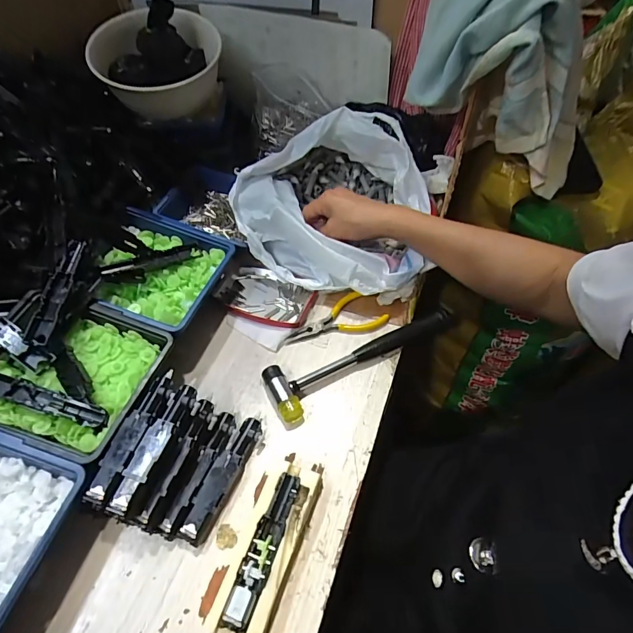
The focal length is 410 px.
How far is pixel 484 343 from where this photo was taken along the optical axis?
2.170ft

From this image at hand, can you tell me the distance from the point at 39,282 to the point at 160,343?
141 millimetres

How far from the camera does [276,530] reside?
350mm

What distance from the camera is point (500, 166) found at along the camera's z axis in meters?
0.494

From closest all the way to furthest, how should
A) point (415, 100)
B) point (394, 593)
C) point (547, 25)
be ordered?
1. point (547, 25)
2. point (394, 593)
3. point (415, 100)

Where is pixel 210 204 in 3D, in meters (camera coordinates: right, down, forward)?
(-0.154, -0.163, 0.593)

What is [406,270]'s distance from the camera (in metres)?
0.476

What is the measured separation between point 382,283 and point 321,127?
0.224m

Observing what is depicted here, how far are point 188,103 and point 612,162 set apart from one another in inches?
23.67

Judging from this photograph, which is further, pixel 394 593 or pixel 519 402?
pixel 519 402

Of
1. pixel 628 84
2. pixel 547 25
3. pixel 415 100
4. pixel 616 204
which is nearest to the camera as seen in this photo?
pixel 547 25

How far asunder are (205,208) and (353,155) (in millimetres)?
222

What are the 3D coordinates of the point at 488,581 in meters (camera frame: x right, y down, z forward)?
(0.110, 0.169, 0.260)

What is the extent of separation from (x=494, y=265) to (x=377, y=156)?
211 millimetres

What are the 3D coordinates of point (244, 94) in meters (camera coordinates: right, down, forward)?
(-0.108, -0.335, 0.614)

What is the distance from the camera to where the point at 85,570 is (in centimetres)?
35.7

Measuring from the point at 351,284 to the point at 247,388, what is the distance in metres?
0.171

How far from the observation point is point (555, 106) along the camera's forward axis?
0.407m

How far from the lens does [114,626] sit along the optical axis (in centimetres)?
33.0

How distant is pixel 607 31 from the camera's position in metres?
0.583

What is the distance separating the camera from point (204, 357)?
488 millimetres

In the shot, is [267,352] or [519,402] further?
[519,402]
